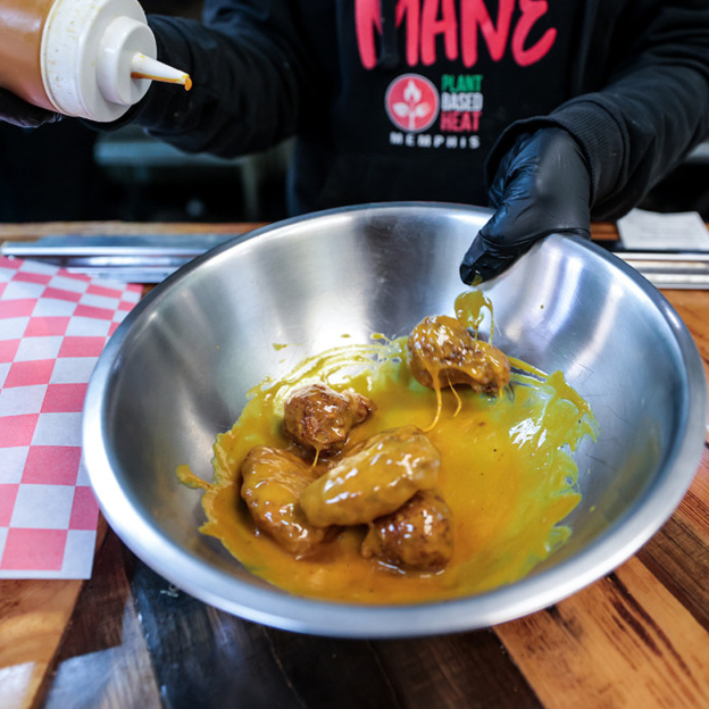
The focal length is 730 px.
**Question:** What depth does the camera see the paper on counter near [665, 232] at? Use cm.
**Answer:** 61.6 cm

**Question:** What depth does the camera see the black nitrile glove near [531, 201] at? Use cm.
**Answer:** 44.4 cm

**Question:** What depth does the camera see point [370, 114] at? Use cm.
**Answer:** 63.7 cm

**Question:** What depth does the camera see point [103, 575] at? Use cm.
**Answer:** 36.9 cm

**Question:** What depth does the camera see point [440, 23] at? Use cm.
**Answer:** 58.1 cm

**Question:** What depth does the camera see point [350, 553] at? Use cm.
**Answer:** 36.6 cm

